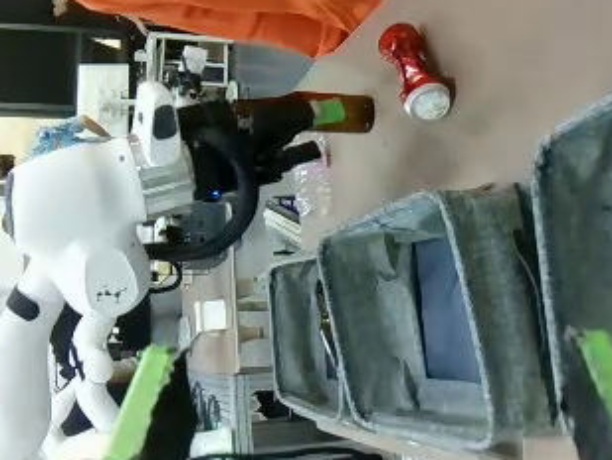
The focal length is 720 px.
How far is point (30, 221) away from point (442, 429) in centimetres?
43.0

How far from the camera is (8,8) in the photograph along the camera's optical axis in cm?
580.1

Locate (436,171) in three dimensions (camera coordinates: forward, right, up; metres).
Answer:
(0.786, 0.146, 0.064)

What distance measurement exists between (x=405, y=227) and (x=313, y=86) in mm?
553

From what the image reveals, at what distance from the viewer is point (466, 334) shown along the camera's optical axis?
2.356 ft

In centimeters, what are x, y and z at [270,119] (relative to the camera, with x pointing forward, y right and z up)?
(69.4, -3.6, 10.7)

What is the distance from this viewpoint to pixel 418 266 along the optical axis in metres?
0.814

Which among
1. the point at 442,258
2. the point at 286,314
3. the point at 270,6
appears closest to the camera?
the point at 442,258

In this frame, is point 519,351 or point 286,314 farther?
point 286,314

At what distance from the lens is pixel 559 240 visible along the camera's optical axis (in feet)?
1.544

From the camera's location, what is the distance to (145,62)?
503.2 cm

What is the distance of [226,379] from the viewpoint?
2491mm

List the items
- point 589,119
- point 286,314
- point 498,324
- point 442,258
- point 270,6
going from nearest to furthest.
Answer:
point 589,119 → point 498,324 → point 442,258 → point 270,6 → point 286,314

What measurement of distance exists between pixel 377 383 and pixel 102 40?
5554 millimetres

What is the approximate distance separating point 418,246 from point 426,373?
0.478ft

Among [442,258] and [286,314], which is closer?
[442,258]

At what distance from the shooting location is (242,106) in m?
0.695

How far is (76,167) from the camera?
0.636m

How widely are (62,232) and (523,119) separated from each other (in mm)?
433

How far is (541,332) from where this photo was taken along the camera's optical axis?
55.7 cm

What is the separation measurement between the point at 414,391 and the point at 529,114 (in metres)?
0.355

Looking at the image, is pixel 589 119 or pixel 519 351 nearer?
pixel 589 119

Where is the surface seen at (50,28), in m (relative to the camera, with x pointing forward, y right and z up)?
(5.911, -2.303, 1.732)
